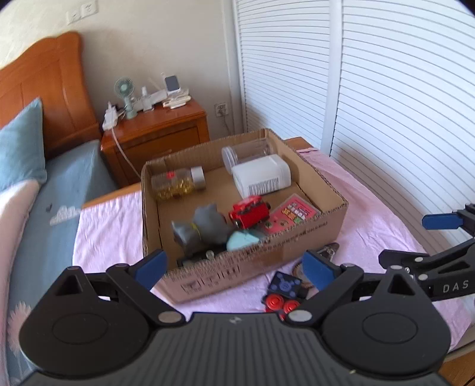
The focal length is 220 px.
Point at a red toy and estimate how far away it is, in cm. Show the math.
Pixel: (249, 210)
Endpoints: (232, 221), (267, 202)
Size in the image = sqrt((267 - 232)**2 + (221 - 202)**2) = 40 px
True size ~ 5.3 cm
Depth = focal length * true size / size in the image = 220 * 5.3 / 40 = 29.1 cm
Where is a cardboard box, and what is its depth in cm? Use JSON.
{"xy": [187, 283], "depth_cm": 22.8}
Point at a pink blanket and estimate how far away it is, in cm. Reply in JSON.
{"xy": [109, 232], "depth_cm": 36.0}
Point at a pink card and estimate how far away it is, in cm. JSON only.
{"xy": [294, 209], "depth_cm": 32.2}
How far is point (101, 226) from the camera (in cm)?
37.2
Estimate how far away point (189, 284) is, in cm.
23.0
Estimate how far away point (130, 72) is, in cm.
94.8
